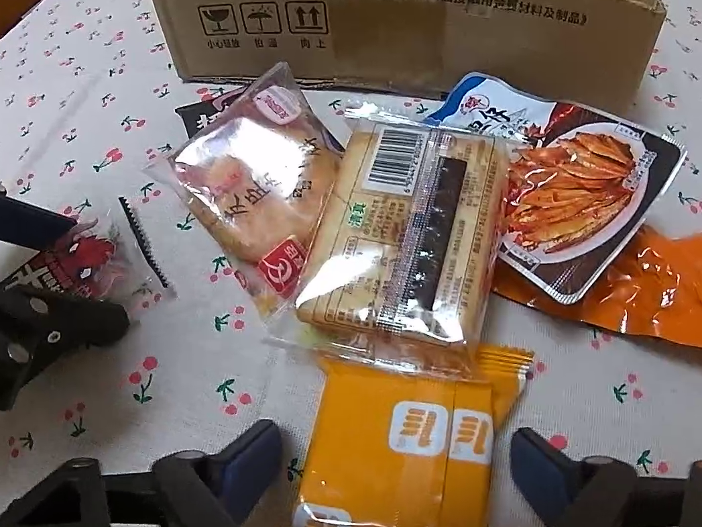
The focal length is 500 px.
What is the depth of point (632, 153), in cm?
16.3
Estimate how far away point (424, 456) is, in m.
0.132
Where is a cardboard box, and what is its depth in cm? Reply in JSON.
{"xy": [414, 12], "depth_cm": 19.7}
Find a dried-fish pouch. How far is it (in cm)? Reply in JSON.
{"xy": [575, 193], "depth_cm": 16.7}
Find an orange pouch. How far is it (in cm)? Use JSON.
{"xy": [696, 294], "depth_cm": 16.7}
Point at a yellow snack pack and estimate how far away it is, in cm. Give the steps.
Location: (407, 448)
Endpoints: (311, 442), (490, 479)
Apparent size = √((490 - 311)² + (479 - 442)²) = 183 px
Physical size ≈ 5.1 cm
Depth = focal length × physical size / apparent size = 500 × 5.1 / 183 = 13.9 cm
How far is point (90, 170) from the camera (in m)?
0.221
